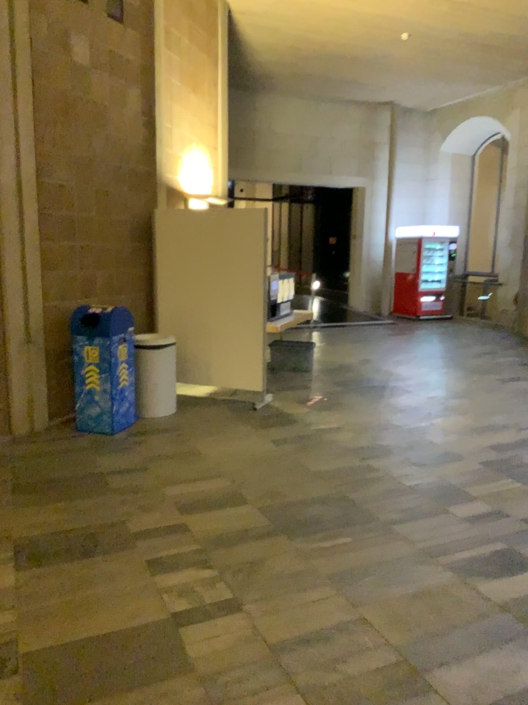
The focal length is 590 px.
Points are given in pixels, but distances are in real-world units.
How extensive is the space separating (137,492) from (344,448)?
165cm

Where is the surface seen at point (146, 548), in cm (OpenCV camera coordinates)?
(-61, 105, 304)

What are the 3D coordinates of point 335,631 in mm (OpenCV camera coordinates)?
(298, 1170, 2412)

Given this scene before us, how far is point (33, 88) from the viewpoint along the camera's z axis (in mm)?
4562

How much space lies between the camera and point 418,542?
3.15 m

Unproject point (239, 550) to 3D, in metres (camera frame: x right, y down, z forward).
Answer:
(-0.12, 1.06, 3.03)

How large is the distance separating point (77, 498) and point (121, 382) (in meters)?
1.41

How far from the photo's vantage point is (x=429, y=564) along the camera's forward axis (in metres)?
2.93

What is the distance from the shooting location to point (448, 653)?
89.6 inches

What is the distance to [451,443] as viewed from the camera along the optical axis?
15.2ft

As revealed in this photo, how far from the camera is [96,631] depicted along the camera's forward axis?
239 cm

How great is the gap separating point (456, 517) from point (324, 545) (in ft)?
2.89

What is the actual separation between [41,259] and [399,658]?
13.0 feet

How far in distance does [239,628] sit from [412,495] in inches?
66.9

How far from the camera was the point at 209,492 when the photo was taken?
3.74 meters

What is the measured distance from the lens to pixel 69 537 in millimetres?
3131

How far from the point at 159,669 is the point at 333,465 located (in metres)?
2.26

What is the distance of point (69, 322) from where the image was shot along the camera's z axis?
500 cm
